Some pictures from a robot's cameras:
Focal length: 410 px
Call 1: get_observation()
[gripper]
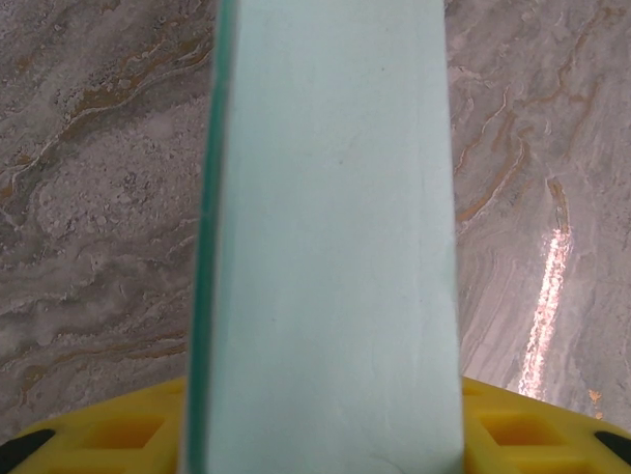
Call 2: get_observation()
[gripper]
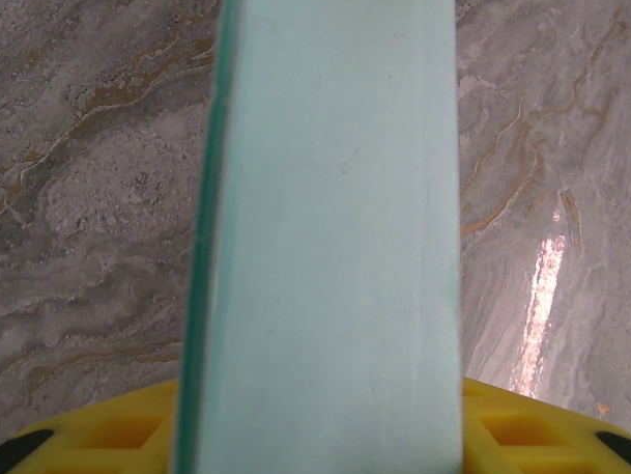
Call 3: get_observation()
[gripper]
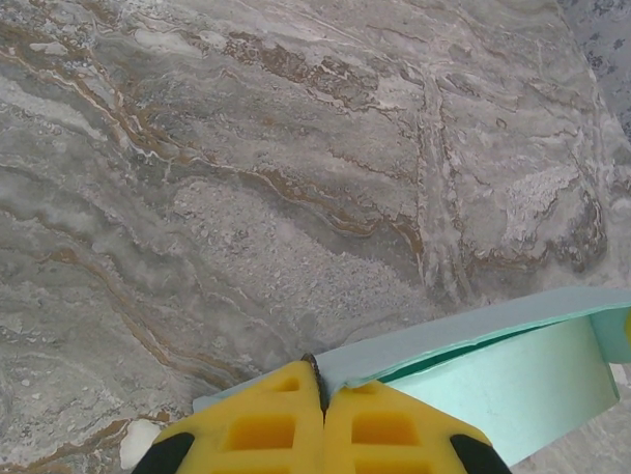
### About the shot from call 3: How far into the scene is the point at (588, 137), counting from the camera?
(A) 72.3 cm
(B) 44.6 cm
(B)

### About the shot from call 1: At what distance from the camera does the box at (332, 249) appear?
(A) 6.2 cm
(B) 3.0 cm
(A)

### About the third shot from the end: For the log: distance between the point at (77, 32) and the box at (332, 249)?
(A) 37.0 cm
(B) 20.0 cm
(B)

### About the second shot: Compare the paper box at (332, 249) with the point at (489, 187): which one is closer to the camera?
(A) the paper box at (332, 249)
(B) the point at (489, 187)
(A)

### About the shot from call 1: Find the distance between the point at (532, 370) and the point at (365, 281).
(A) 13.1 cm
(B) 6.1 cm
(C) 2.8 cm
(A)

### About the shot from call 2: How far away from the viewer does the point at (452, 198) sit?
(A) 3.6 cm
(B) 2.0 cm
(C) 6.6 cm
(C)

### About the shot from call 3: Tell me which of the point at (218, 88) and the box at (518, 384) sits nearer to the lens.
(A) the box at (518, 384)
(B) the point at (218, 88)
(A)

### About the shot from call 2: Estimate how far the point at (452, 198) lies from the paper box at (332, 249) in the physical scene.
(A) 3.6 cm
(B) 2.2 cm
(B)

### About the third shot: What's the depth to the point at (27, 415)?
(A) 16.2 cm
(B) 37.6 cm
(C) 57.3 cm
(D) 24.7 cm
(A)

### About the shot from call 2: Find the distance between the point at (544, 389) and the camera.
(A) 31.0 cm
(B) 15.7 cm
(B)

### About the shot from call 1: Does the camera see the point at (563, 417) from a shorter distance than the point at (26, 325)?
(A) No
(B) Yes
(B)

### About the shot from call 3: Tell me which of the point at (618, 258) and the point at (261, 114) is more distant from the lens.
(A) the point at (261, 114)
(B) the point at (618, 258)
(B)

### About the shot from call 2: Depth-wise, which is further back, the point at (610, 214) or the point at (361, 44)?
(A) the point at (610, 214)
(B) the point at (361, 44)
(A)

